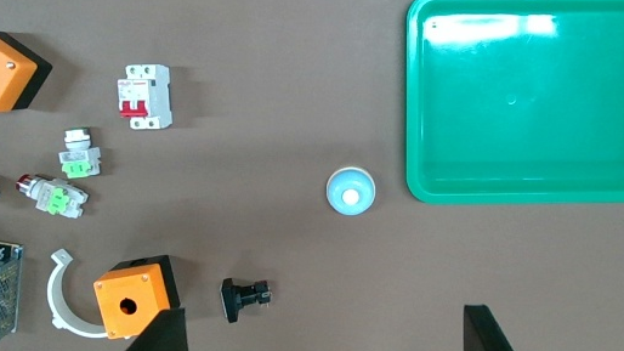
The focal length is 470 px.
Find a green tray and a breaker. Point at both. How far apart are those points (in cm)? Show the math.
Green tray: pixel (543, 88), depth ≈ 59.9 cm
Breaker: pixel (143, 92), depth ≈ 54.3 cm
Difference in the image plane ≈ 48.6 cm
Depth difference = 59.9 − 54.3 = 5.6 cm
Total distance = √(difference in the image plane² + depth difference²) = √(48.6² + 5.6²) = 48.9 cm
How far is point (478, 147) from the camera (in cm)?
61.1
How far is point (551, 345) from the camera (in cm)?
65.5
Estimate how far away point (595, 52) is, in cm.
59.1
